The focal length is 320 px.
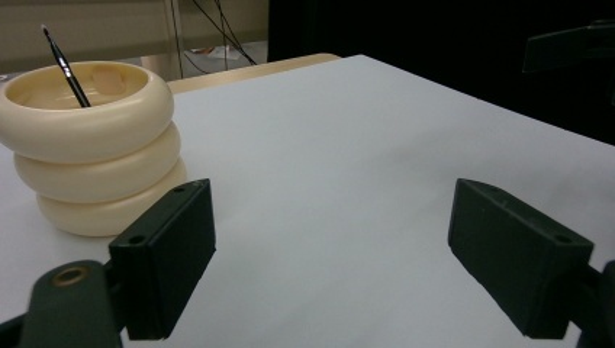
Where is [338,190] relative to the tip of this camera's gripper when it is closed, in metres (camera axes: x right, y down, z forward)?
(0.020, 0.008, 0.184)

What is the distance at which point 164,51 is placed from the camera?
1510 millimetres

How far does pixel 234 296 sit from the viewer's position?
0.662ft

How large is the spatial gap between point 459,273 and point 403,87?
0.362 metres

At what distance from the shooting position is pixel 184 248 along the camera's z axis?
0.078 meters

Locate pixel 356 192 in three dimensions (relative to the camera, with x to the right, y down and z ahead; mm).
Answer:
(46, 17, 297)

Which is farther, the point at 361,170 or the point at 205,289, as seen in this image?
the point at 361,170

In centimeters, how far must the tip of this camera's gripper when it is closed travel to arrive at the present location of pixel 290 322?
11.7

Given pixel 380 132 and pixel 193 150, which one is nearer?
pixel 193 150

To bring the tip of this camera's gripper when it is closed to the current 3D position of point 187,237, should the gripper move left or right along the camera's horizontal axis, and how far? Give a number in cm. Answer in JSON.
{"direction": "left", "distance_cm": 4.0}

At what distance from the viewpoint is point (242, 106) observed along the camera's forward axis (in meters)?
0.415

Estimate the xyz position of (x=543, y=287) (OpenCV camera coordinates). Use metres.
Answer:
(0.050, 0.024, 0.066)

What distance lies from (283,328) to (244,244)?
2.77 inches

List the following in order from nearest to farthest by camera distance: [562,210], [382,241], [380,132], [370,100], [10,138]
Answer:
[10,138]
[382,241]
[562,210]
[380,132]
[370,100]

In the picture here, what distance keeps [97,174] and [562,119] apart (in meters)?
0.958

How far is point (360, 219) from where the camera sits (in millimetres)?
269

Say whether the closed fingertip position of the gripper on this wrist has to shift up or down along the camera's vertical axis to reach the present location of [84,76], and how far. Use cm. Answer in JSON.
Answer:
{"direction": "up", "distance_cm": 8.2}

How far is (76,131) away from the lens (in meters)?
0.174

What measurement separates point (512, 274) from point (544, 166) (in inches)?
14.60

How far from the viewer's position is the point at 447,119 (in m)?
0.439

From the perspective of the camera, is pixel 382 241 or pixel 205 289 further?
pixel 382 241

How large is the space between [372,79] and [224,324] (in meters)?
0.463

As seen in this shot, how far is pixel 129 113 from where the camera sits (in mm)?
190

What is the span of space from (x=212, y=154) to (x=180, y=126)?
71mm

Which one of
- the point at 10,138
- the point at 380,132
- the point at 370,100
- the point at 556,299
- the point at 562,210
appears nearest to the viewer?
the point at 556,299

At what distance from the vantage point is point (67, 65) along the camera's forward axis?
0.221 meters

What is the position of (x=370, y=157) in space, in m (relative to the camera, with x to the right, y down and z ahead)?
(0.069, -0.019, 0.348)
